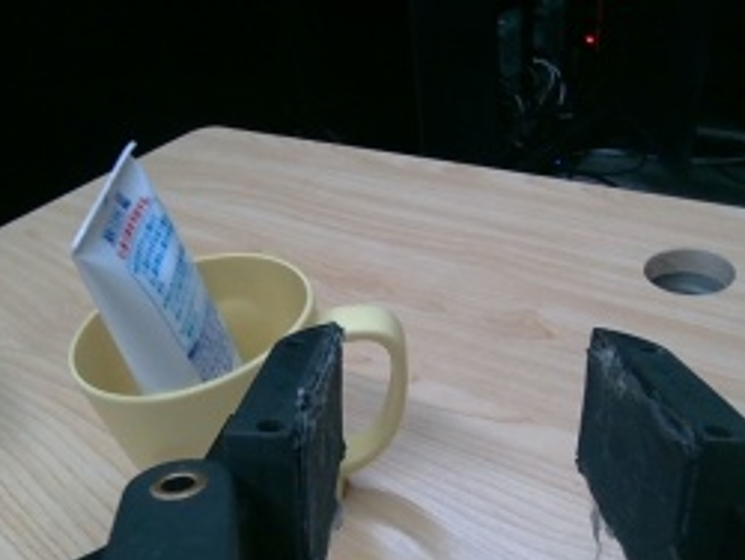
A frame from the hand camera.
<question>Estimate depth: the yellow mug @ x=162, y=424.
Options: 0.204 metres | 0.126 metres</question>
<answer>0.204 metres</answer>
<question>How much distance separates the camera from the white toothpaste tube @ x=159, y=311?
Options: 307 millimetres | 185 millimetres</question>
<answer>185 millimetres</answer>
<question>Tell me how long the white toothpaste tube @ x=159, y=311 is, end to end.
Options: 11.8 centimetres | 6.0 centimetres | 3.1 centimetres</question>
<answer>6.0 centimetres</answer>
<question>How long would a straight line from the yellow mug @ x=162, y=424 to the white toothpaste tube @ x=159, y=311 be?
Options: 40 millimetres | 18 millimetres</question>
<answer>40 millimetres</answer>
